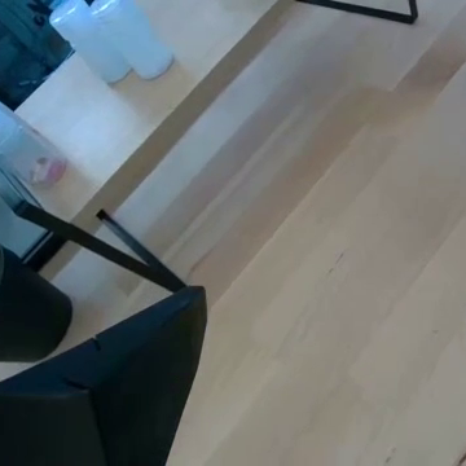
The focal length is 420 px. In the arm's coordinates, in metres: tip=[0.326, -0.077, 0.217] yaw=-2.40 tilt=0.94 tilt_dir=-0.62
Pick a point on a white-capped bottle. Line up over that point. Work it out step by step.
White-capped bottle: at (128, 31)
Where the gripper would land: (404, 430)
Gap right in the picture: about -0.156 m
Gap up in the picture: about 0.260 m
Picture right, in the arm's axes = (cos(yaw), sin(yaw)) = (cos(-2.40), sin(-2.40)) = (-0.737, -0.675)
Picture up, in the arm's axes = (-sin(yaw), cos(yaw)) = (0.675, -0.737)
Move = gap right * picture right + gap up * picture up = -0.156 * (-0.737, -0.675) + 0.260 * (0.675, -0.737) = (0.290, -0.086) m
Target = tip + move = (0.326, -0.077) + (0.290, -0.086) = (0.616, -0.163) m
Distance to move = sqrt(0.290^2 + (-0.086)^2) = 0.302 m
Lined up before the move (within 0.02 m)? 0.302 >= 0.02, so no
